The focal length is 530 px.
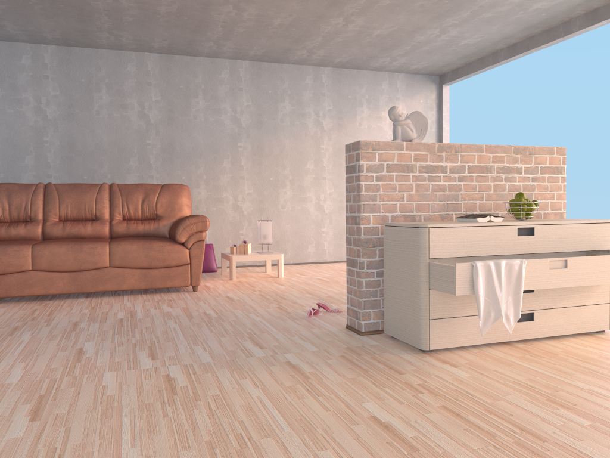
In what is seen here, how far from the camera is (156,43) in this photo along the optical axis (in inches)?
222

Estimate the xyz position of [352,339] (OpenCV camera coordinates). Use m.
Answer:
(0.25, 0.58, 2.79)

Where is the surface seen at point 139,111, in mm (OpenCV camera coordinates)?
(-1858, -1316, 5938)

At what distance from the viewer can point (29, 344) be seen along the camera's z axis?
2.76 m

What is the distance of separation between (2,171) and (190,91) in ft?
7.10

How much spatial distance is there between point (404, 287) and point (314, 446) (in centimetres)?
124

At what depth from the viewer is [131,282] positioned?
169 inches

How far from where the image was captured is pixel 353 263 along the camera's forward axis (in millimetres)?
2954

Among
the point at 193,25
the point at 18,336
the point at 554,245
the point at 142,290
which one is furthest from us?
the point at 193,25

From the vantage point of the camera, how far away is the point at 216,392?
2.01 m

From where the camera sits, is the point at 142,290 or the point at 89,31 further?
the point at 89,31

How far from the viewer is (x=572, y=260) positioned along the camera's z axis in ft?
8.15

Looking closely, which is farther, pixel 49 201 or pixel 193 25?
pixel 193 25

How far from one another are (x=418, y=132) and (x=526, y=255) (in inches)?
35.5

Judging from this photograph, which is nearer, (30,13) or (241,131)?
(30,13)

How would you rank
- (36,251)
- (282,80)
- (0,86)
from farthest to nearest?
1. (282,80)
2. (0,86)
3. (36,251)

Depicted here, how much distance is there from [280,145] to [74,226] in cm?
269

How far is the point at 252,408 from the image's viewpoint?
1837 mm

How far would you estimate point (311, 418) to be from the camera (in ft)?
5.72

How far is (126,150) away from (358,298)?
3982 millimetres

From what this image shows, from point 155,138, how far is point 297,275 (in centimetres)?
226

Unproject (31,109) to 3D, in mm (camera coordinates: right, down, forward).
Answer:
(-2893, -1262, 5584)

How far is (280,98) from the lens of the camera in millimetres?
6460
